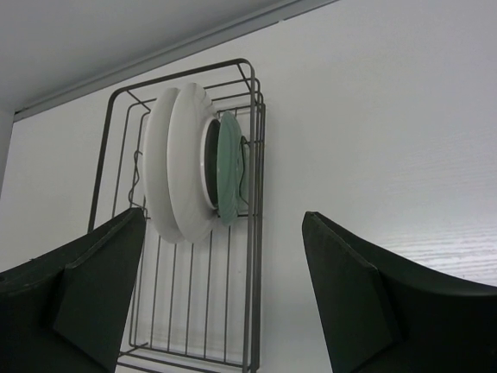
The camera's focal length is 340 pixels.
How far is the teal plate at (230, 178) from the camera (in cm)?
42.7
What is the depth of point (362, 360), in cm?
8.6
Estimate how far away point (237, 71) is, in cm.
58.0
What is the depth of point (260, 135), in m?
0.524
